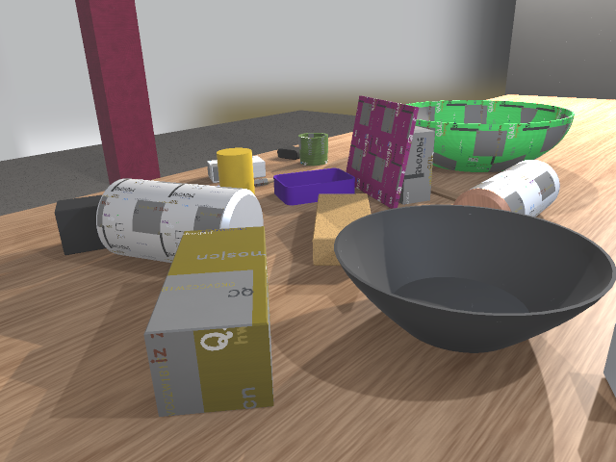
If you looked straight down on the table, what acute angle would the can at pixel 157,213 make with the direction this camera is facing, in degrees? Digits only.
69
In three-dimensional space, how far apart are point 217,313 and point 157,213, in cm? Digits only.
16
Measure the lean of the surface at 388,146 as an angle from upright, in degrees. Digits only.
11
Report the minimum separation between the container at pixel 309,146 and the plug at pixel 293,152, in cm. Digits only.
1
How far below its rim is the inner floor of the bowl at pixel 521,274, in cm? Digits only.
4
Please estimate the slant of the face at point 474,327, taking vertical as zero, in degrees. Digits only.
35
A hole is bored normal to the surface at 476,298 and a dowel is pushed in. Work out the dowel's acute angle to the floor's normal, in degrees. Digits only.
0
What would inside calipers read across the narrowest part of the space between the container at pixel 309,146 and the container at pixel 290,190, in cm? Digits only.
10
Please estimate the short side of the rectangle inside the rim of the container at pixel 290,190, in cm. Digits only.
5
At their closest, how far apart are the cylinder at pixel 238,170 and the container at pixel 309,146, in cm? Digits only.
15
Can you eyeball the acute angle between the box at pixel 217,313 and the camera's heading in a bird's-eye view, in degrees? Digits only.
5
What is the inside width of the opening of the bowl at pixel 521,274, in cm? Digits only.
16
